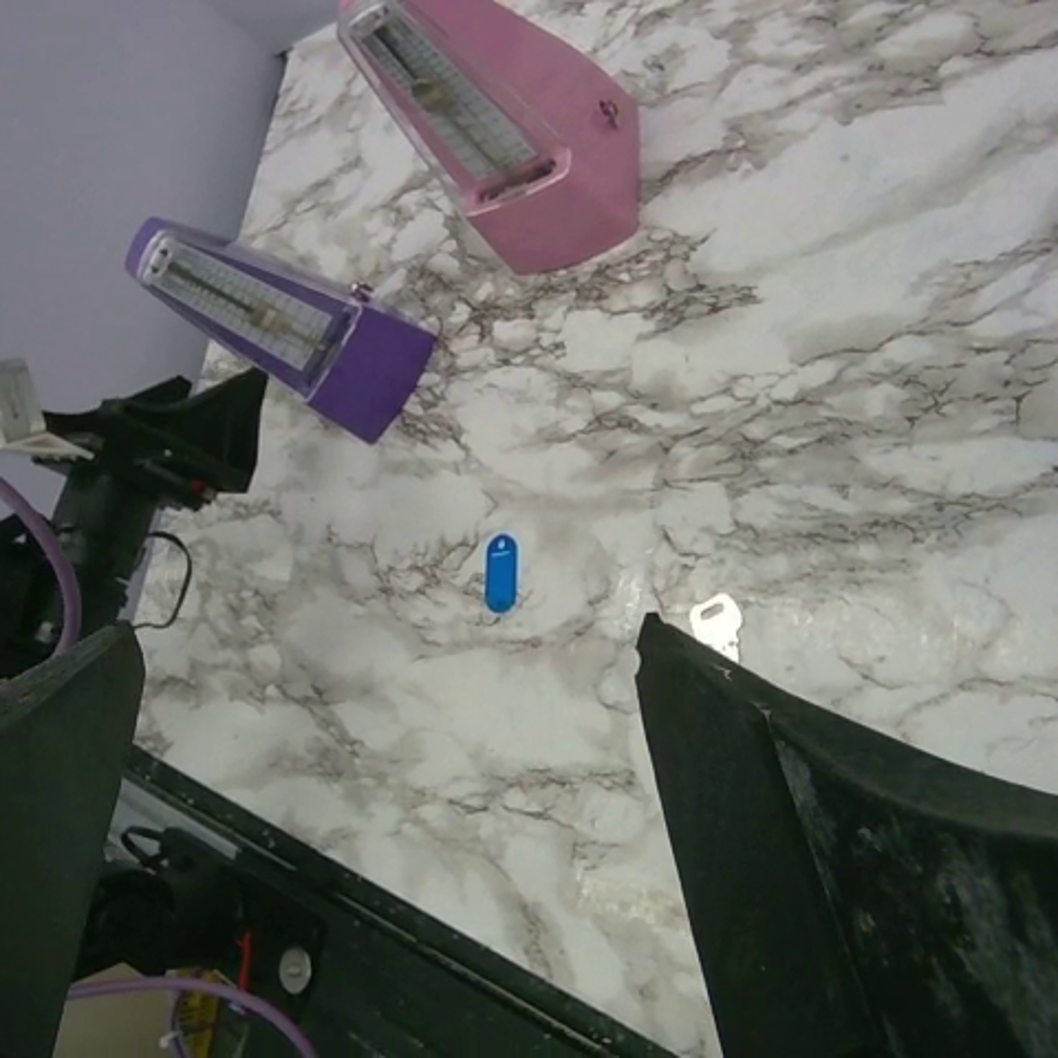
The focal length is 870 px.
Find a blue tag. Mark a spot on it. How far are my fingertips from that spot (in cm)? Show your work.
Where the fingertips would meet: at (387, 648), depth ≈ 14.9 cm
Blue tag: at (501, 556), depth ≈ 53.8 cm
Ahead = object depth - fingertip depth = 53.8 - 14.9 = 38.9 cm
Right of the fingertips ≈ 5.5 cm
Down from the fingertips ≈ -0.5 cm
Straight-line distance = √(ahead² + right² + down²) = √(38.9² + 5.5² + (-0.5)²) = 39.3 cm
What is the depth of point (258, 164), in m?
0.87
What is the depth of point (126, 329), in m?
0.84
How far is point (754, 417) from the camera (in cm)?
44.9
